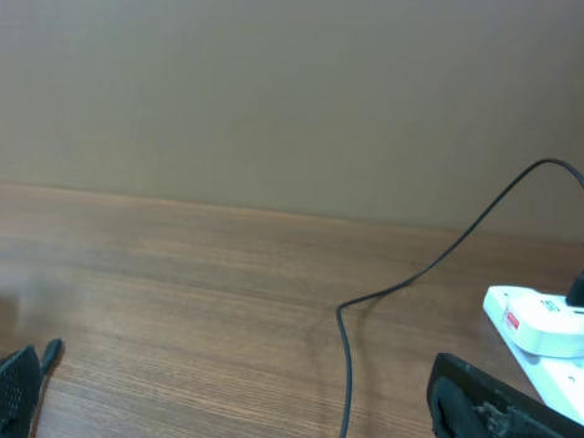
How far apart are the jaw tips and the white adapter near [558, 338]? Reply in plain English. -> Measured from the fingertips, the white adapter near [558, 338] is 32.9 cm away.
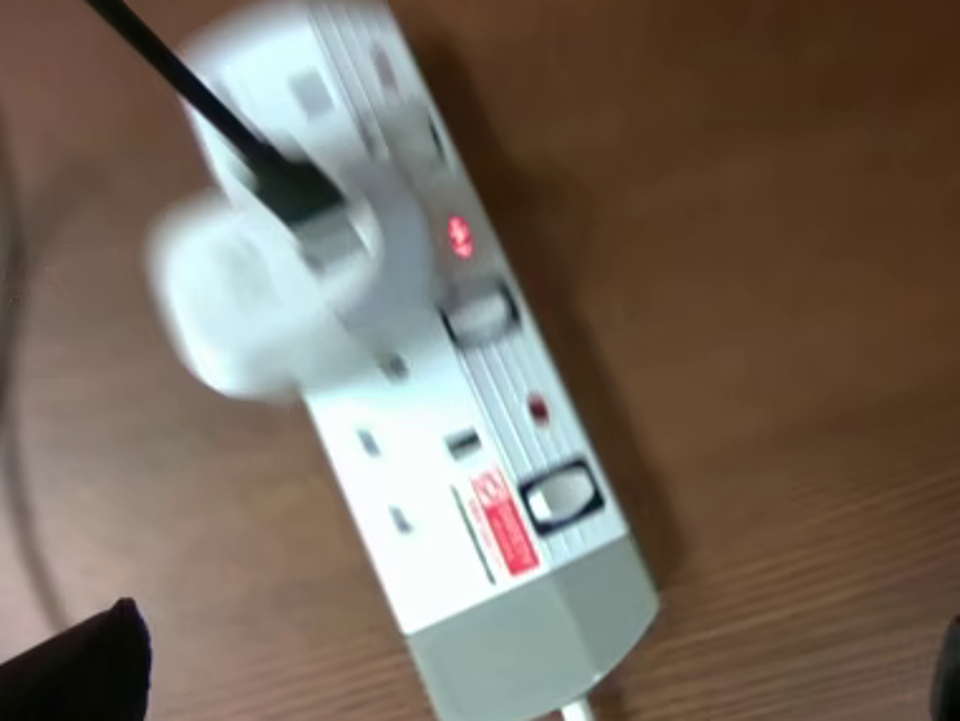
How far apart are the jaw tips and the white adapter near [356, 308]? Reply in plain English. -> Measured from the fingertips, the white adapter near [356, 308] is 11.6 cm away.
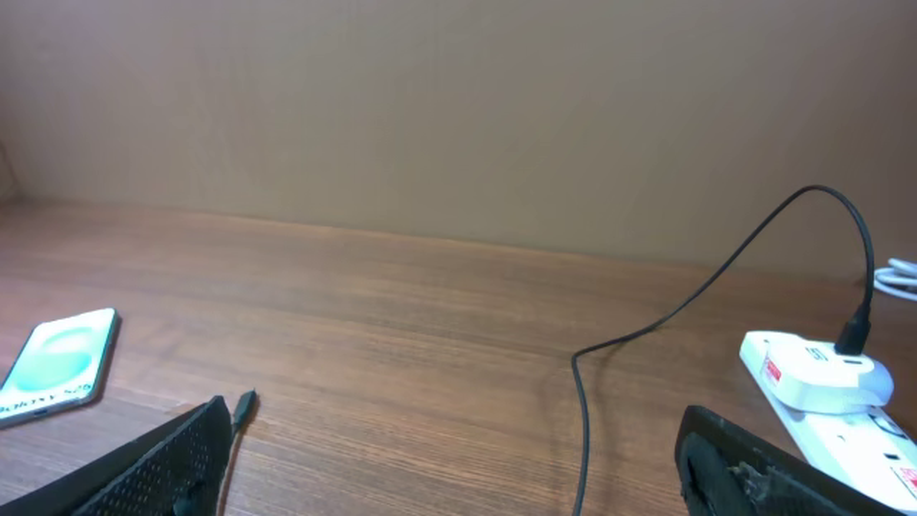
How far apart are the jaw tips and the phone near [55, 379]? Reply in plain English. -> Measured from the fingertips, the phone near [55, 379] is 43.8 cm away.
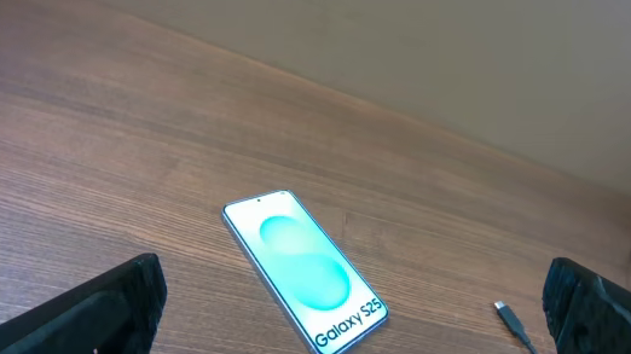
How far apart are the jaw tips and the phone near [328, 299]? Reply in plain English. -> Measured from the fingertips, the phone near [328, 299] is 21.1 cm away.
